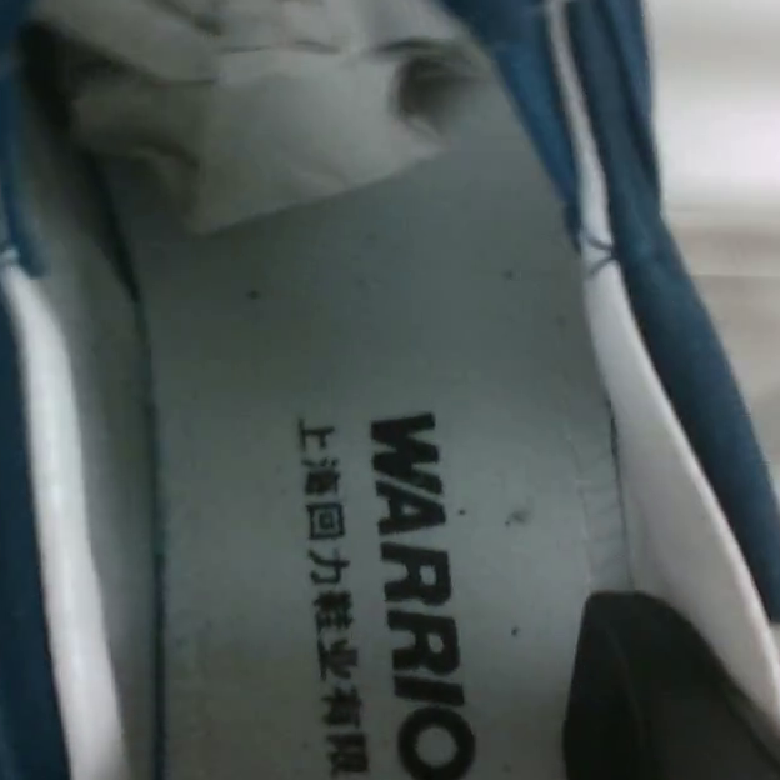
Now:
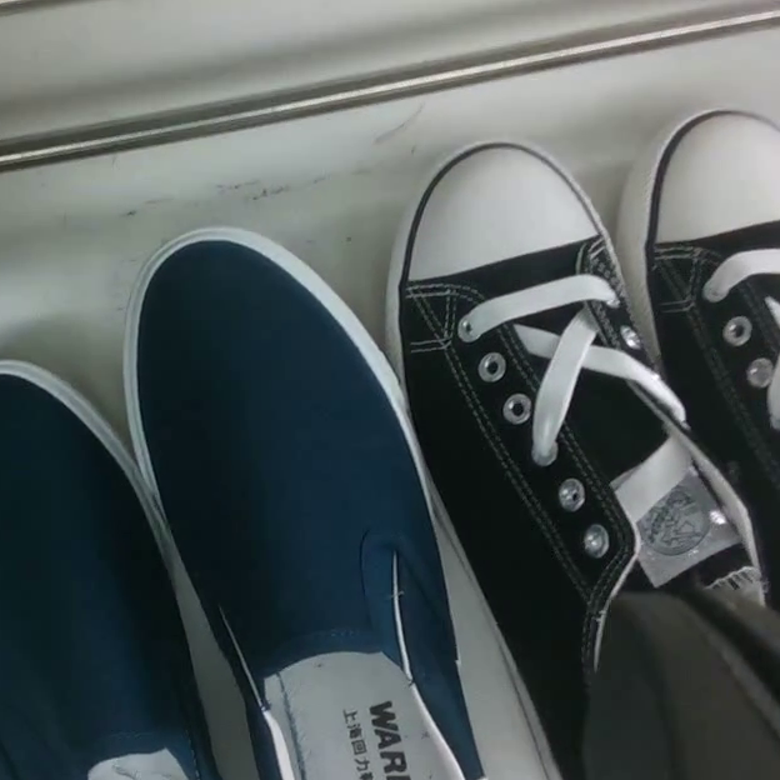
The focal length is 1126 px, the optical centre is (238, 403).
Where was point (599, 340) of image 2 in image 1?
out of view
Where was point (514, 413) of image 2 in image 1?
out of view
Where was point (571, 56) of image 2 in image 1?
out of view
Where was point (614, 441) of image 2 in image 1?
out of view
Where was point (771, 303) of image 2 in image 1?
out of view
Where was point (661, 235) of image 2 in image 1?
out of view
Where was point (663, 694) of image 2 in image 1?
on the gripper
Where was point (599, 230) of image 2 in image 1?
out of view
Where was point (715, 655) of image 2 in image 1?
on the gripper
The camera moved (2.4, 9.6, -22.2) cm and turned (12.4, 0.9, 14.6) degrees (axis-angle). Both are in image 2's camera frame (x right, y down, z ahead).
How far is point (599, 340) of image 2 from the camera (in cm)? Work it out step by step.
Match in image 1: out of view, so can't triangulate
Estimated depth ≈ 38.2 cm
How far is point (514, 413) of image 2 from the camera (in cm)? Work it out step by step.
Match in image 1: out of view, so can't triangulate
Estimated depth ≈ 38.0 cm
